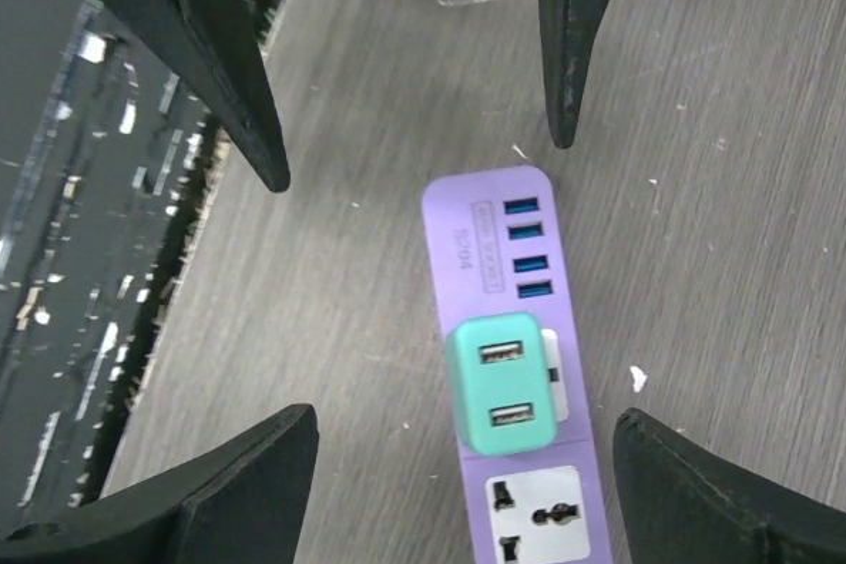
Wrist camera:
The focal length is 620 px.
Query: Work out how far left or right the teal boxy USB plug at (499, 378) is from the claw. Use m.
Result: About 0.011 m right.
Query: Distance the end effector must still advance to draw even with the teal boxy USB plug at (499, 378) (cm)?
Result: Around 2.4 cm forward.
